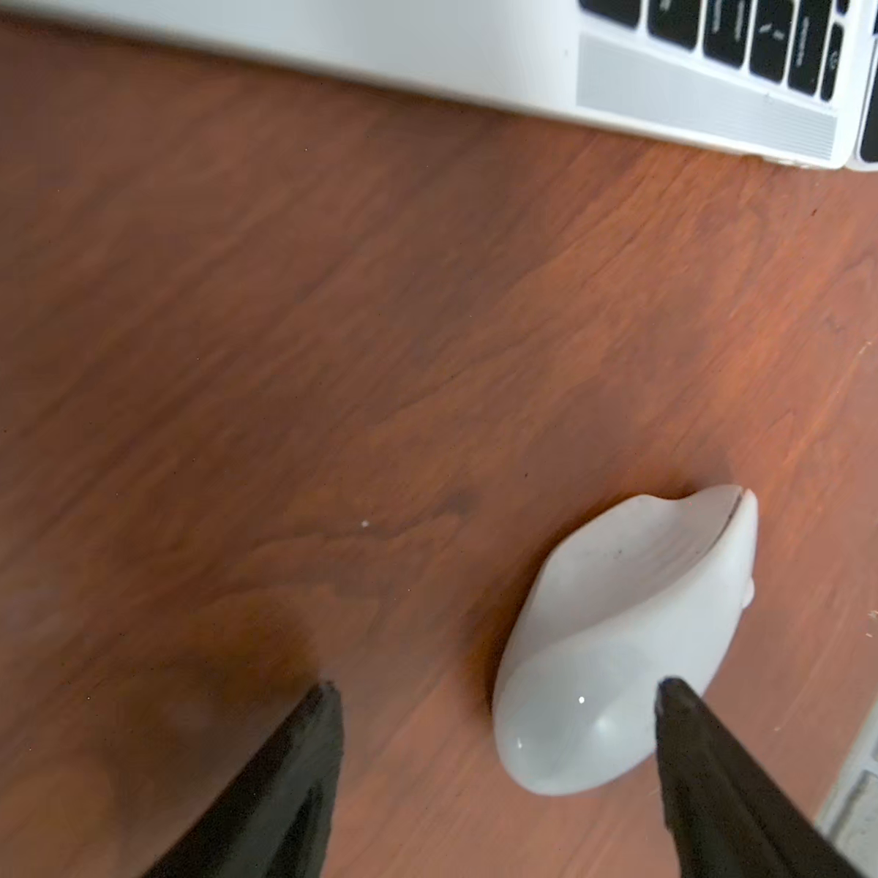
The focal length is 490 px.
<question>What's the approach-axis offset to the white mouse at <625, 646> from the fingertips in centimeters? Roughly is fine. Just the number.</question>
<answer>2</answer>
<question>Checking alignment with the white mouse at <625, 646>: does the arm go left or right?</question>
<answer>right</answer>
